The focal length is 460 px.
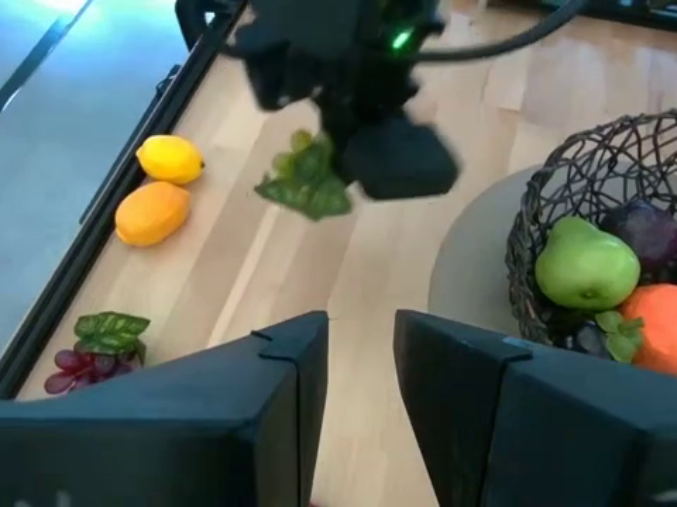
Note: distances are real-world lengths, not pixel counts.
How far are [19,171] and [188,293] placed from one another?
1451 mm

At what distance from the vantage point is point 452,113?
0.55 metres

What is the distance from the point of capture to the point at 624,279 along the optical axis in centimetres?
37.5

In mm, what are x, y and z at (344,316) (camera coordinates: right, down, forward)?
(6, 60, 438)

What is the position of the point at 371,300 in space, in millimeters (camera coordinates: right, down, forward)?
(32, 46, 445)

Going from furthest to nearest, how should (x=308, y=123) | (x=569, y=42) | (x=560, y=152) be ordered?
(x=569, y=42) → (x=308, y=123) → (x=560, y=152)

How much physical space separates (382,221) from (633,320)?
0.778 ft

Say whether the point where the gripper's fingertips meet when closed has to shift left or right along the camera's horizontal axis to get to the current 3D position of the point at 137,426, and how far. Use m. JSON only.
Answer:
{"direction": "left", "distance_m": 0.022}

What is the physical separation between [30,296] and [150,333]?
111.8cm

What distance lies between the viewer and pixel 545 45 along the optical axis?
59.9 centimetres

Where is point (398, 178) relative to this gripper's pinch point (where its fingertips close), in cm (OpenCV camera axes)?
(2.8, -6.3, 15.2)

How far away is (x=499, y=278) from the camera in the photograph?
457 mm

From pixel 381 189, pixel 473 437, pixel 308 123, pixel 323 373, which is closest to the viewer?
pixel 473 437

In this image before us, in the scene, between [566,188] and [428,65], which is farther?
[428,65]

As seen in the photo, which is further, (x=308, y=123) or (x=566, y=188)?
(x=308, y=123)

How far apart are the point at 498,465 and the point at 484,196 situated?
0.47m

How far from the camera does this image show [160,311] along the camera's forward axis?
0.44 metres

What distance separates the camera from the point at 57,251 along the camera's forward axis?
1355mm

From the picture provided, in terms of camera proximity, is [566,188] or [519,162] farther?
[519,162]

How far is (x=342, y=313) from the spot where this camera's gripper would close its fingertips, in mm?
331

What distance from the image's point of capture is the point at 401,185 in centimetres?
26.6

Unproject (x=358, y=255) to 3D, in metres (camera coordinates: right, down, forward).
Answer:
(0.020, 0.002, 0.467)

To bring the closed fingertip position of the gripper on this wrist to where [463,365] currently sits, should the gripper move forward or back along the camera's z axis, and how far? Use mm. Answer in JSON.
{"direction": "back", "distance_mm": 34}

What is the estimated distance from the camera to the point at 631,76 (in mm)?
575

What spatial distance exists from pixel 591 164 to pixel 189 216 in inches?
15.73

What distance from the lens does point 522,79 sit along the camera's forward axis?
0.57m

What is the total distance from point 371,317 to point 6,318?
50.46 inches
